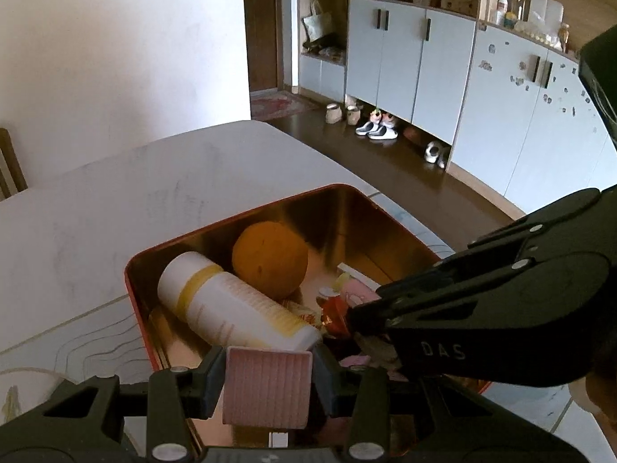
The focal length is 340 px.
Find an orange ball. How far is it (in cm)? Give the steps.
Position in the image: (268, 254)
Opposite edges: (239, 237), (303, 278)
Size in pixels = √((303 − 239)² + (278 − 237)²) = 76 px
Real size ≈ 5.2 cm
Depth = focal length × real size ÷ size in pixels = 340 × 5.2 ÷ 76 = 23.3 cm
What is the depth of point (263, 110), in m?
2.425
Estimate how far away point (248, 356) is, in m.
0.158
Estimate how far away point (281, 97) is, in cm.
263.5
